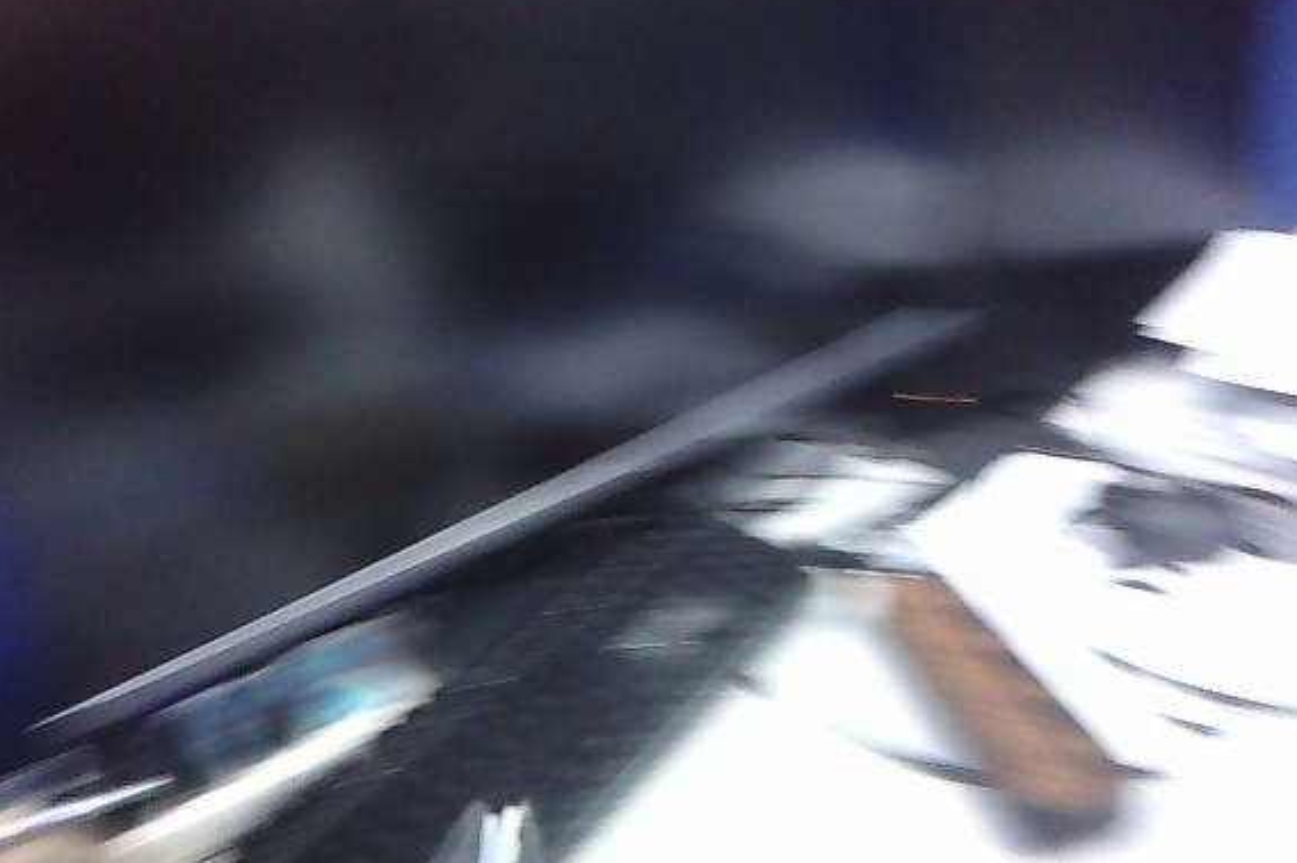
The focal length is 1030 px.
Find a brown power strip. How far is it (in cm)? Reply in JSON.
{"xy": [1060, 784], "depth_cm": 51.2}
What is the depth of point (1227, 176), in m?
0.89
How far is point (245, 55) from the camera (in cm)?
40.3
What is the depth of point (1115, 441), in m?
0.82
